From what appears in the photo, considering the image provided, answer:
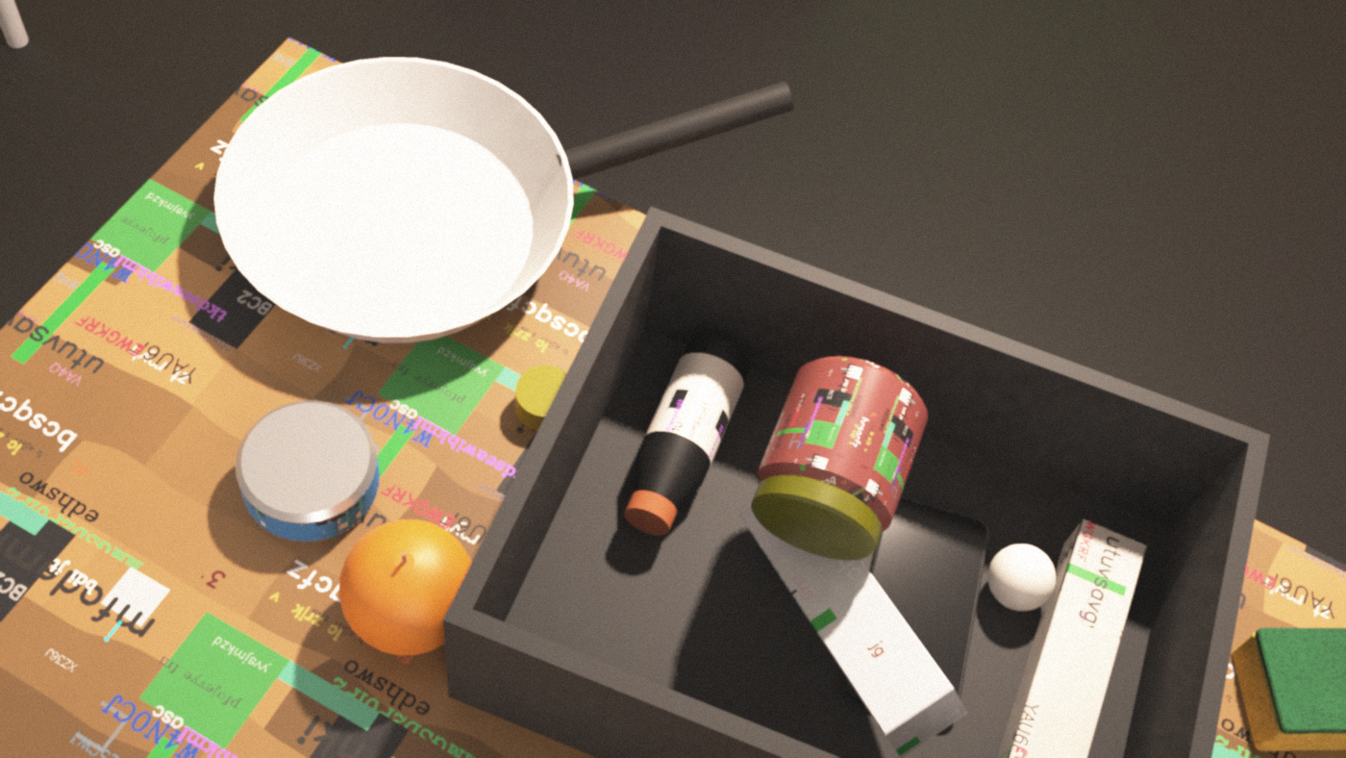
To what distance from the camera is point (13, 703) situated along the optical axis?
0.846m

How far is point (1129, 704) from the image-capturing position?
914 millimetres

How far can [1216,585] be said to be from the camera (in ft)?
2.757

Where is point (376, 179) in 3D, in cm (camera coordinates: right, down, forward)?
(-21.3, -14.3, 106.1)

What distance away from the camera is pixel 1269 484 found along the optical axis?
1.901 meters

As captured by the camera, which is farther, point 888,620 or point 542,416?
point 542,416

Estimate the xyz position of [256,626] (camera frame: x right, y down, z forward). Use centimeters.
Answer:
(-24.9, 14.8, 88.4)

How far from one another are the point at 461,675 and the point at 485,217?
35.7 cm

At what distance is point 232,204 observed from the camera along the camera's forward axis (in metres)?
1.000

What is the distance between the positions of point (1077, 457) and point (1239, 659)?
159mm

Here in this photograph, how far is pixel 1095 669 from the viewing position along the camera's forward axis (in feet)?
2.893

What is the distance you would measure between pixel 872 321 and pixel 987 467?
0.481ft

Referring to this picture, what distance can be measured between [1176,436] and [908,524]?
6.84 inches

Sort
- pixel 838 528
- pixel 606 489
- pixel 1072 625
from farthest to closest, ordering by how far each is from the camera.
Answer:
pixel 606 489 → pixel 1072 625 → pixel 838 528

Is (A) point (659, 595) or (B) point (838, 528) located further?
(A) point (659, 595)

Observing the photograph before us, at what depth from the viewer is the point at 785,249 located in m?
2.015

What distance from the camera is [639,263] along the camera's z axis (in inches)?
35.59
